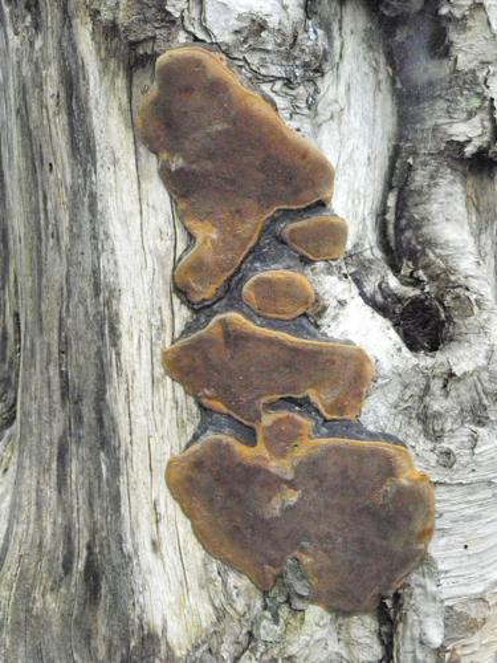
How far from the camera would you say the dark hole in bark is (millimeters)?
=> 439 mm
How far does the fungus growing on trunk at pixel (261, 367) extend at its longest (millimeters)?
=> 194 mm
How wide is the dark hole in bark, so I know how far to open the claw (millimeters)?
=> 17 mm
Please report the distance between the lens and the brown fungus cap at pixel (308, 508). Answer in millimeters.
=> 404 mm
